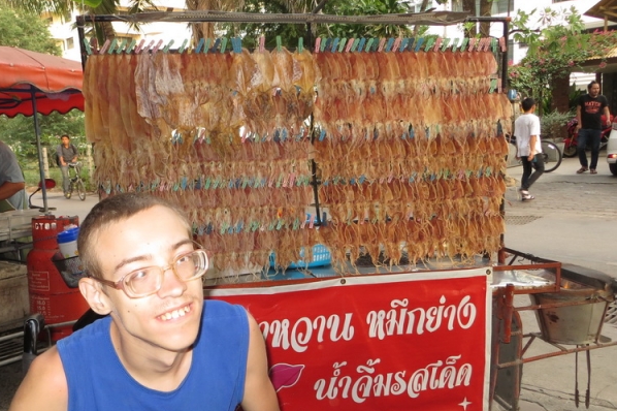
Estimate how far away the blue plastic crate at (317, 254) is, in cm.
277.5
